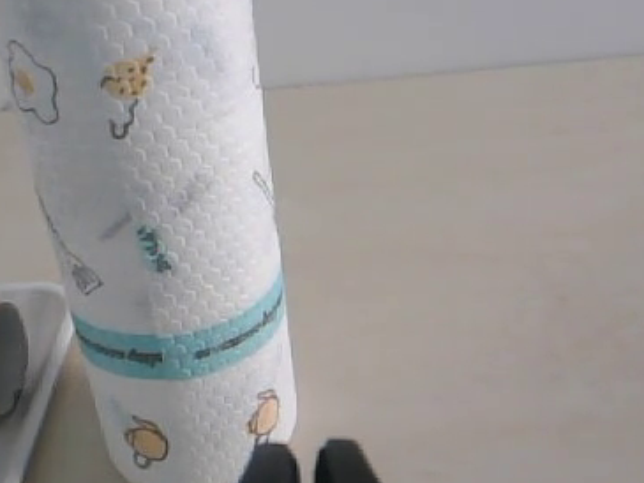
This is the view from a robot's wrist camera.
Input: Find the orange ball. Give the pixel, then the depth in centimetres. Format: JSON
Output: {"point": null, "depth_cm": null}
